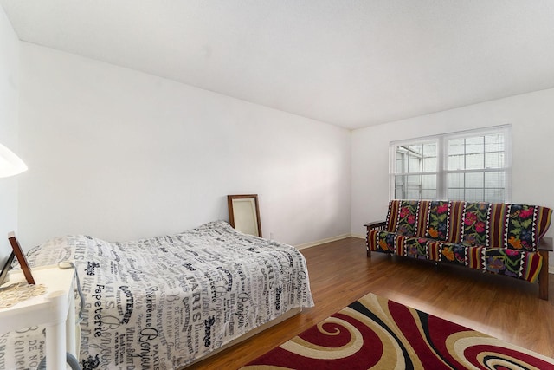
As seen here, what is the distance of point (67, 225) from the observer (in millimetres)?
2289

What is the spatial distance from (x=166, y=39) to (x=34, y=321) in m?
2.21

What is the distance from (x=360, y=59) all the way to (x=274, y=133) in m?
1.86

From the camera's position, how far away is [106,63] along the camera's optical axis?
2.50 meters

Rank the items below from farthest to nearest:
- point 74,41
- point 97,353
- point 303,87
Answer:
point 303,87 > point 74,41 > point 97,353

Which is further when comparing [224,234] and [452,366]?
[224,234]

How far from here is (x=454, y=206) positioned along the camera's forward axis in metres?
3.45

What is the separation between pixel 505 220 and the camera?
3.00 metres

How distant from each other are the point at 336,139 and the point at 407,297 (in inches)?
132

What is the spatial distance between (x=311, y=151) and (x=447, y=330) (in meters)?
3.30

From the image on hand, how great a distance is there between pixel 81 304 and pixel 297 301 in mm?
1576

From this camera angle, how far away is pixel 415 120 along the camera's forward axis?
173 inches

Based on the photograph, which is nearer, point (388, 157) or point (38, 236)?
point (38, 236)

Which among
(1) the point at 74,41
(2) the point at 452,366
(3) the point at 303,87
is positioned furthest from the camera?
(3) the point at 303,87

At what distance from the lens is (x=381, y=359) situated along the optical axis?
1606 mm

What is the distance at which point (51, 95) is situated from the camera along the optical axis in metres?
2.23

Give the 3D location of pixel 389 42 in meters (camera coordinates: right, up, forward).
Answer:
(1.02, 1.29, 2.12)

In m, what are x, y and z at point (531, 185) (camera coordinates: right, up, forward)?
(3.58, 0.00, 3.28)

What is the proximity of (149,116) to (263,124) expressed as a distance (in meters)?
1.69

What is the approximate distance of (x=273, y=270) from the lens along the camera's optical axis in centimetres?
202

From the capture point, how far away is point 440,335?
1.83m

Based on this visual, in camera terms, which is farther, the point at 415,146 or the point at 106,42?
the point at 415,146

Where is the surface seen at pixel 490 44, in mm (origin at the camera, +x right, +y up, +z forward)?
(1943, 1277, 2131)
